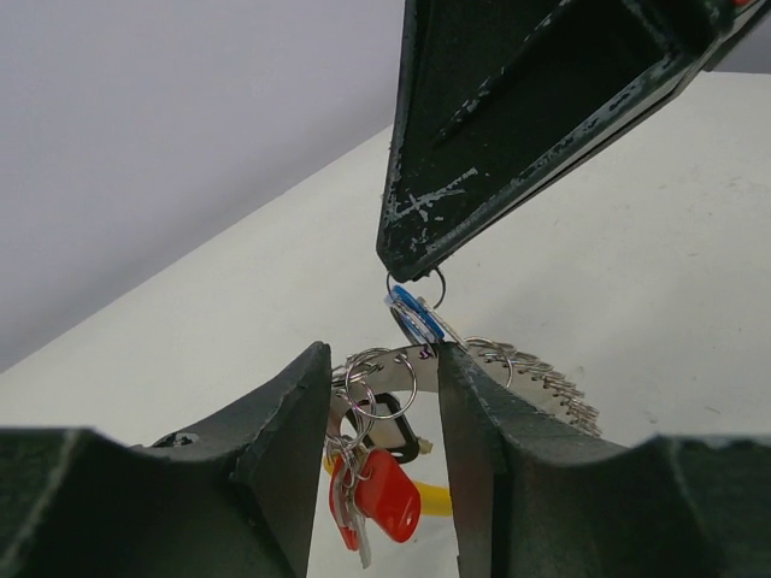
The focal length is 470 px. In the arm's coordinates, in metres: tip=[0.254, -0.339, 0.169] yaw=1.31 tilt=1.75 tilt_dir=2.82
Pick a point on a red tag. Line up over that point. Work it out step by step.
Red tag: at (387, 496)
Spot straight below the gripper: (390, 360)
Offset right in the picture ≈ -0.008 m
Offset up in the picture ≈ -0.031 m
Picture right, in the arm's axes = (cos(yaw), sin(yaw)) = (cos(1.31), sin(1.31)) = (0.258, 0.966)
Picture up, in the arm's axes = (-sin(yaw), cos(yaw)) = (-0.966, 0.258)
Move = offset right × picture right + offset up × picture up = -0.008 × (0.258, 0.966) + (-0.031) × (-0.966, 0.258) = (0.028, -0.016) m
Target = tip + move = (0.254, -0.339) + (0.028, -0.016) = (0.282, -0.355) m
Length of the move = √(0.028² + (-0.016)²) = 0.032 m
Lined up before moving (within 0.02 m)? 0.032 ≥ 0.02, so no
